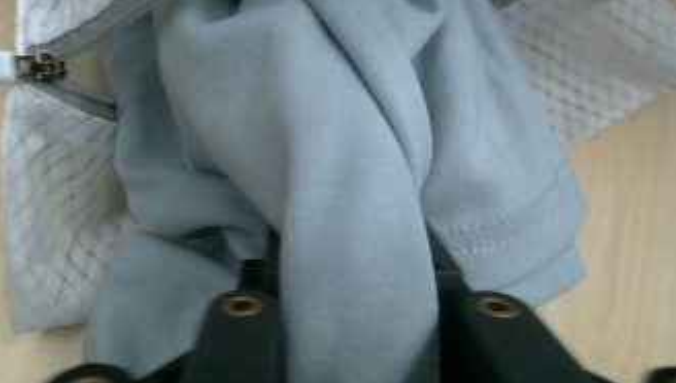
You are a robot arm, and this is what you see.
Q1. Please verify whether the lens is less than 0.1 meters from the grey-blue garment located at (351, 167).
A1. Yes.

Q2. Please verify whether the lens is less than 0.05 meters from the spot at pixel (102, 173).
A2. No.

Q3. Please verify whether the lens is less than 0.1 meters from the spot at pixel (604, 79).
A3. No.

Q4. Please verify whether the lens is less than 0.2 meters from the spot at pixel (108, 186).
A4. Yes.

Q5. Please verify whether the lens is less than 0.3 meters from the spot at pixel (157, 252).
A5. Yes.

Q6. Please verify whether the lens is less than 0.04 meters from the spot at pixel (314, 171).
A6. No.

